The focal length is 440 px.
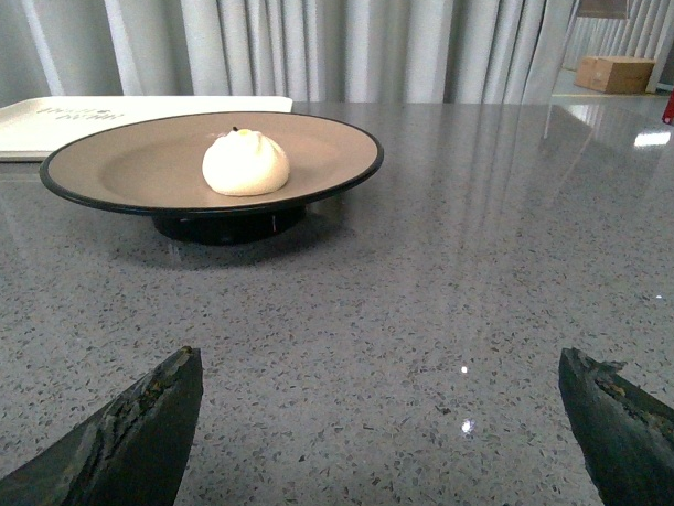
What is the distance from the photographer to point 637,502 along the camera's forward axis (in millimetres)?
77

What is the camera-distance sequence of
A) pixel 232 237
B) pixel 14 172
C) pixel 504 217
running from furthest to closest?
pixel 14 172
pixel 504 217
pixel 232 237

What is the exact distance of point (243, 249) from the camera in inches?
11.19

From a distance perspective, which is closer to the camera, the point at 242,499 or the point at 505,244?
the point at 242,499

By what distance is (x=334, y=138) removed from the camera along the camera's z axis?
36.1 centimetres

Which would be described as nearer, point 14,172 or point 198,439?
point 198,439

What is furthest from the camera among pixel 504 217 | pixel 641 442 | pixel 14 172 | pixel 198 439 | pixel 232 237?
pixel 14 172

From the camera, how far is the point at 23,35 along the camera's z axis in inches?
27.00

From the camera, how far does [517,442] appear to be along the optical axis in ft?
0.513

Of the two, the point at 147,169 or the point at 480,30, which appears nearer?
the point at 147,169

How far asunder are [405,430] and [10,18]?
33.46 inches

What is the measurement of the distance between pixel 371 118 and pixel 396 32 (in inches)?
6.74

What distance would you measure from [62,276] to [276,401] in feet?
0.548

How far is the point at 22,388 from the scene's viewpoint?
0.585 ft

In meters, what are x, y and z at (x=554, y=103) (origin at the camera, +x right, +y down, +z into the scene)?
(0.364, -0.252, 0.738)

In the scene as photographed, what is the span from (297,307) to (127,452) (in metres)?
0.160

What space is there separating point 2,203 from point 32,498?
0.385 m

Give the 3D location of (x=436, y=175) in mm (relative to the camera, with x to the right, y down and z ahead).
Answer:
(92, -72, 411)

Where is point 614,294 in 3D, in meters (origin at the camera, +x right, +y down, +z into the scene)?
(0.153, 0.023, 0.240)

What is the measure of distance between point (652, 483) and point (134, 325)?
0.209m

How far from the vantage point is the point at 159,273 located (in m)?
0.258

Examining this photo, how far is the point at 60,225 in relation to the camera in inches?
12.55

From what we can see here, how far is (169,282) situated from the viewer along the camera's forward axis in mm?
249
